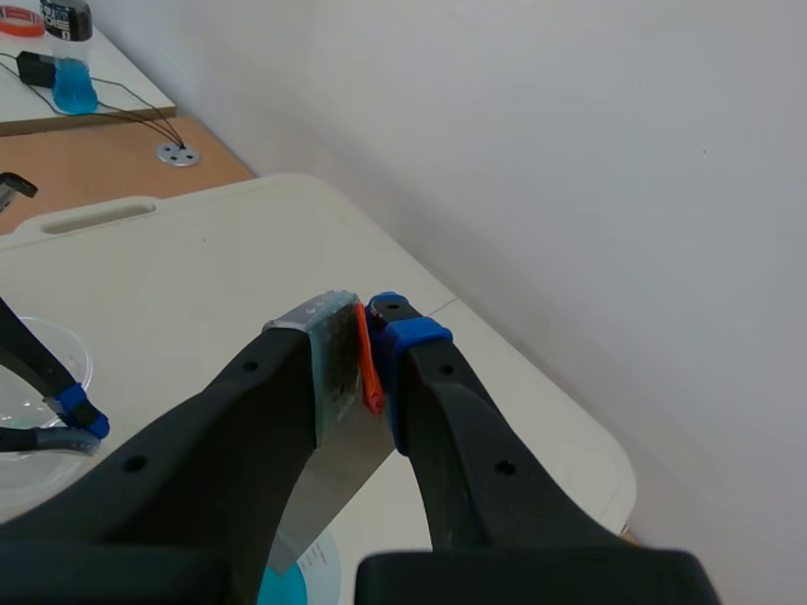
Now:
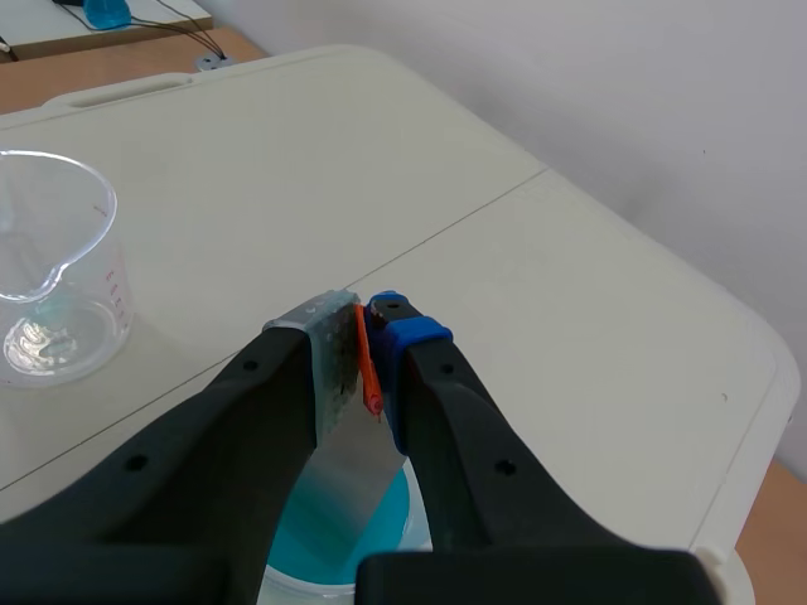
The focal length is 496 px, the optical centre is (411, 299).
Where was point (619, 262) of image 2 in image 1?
[507, 387]
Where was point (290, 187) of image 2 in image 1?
[234, 314]
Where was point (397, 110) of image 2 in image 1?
[334, 240]
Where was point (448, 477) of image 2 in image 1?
on the gripper
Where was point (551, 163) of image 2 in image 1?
[467, 279]
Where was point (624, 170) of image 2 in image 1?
[525, 294]
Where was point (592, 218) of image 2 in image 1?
[489, 345]
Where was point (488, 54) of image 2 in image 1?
[419, 185]
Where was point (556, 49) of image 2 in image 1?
[473, 192]
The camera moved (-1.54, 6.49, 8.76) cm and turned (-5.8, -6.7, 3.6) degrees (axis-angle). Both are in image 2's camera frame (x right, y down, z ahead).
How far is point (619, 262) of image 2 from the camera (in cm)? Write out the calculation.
In image 1: (507, 387)
Lens distortion: small
Corrected for the turn = (507, 387) rotated by (5.8, 6.7, -3.6) degrees = (571, 330)
Disparity in y = 330 - 262 = 68 px
Pixels from centre = 330 - 299 = 31 px
Depth = (focal length × move down - pixels from centre × move ahead) / disparity = (496 × 6.49 - 31 × 8.76) / 68 = (3219.04 - 271.56) / 68 = 2947.48 / 68 = 43.3 cm
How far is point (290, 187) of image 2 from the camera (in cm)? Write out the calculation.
In image 1: (234, 314)
Lens distortion: small
Corrected for the turn = (234, 314) rotated by (5.8, 6.7, -3.6) degrees = (297, 273)
Disparity in y = 273 - 187 = 86 px
Pixels from centre = 273 - 299 = -26 px
Depth = (focal length × move down - pixels from centre × move ahead) / disparity = (496 × 6.49 - (-26) × 8.76) / 86 = (3219.04 - (-227.76)) / 86 = 3446.8 / 86 = 40.1 cm
